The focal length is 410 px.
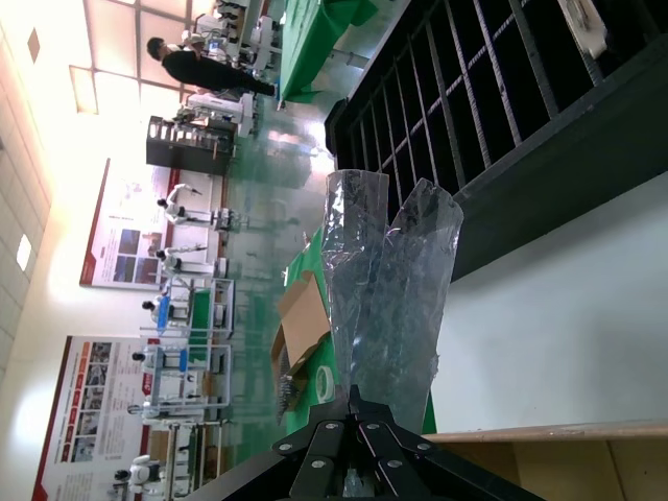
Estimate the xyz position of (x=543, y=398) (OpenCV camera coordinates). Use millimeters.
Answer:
(238, 168, 455)

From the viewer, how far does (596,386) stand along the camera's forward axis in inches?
15.85

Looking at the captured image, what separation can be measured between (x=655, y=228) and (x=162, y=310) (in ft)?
21.780

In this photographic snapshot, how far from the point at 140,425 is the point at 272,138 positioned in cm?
511.4

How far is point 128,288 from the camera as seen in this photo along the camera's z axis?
7.286 m

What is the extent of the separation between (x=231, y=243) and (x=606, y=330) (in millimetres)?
7603

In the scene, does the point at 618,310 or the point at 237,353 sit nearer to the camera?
the point at 618,310

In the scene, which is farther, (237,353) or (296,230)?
(237,353)

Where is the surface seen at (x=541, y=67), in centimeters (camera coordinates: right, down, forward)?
(18.5, -16.0, 35.8)

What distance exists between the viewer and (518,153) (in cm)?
34.1

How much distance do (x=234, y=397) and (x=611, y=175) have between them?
616.8cm

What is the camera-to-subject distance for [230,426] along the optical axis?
595.1 cm

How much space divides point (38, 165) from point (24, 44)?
1.844 metres

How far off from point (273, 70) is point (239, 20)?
1.261 meters

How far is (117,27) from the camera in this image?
655.0 cm

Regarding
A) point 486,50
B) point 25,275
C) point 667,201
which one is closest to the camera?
point 667,201

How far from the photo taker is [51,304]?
22.588ft

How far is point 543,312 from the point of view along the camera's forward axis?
469 millimetres

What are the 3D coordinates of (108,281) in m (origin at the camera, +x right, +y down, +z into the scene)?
(-3.965, 0.582, 7.231)

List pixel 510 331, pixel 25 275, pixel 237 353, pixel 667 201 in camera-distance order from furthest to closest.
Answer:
pixel 25 275 → pixel 237 353 → pixel 510 331 → pixel 667 201

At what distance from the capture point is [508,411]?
0.497 meters

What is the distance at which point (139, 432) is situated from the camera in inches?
260.95

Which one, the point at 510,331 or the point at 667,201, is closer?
the point at 667,201
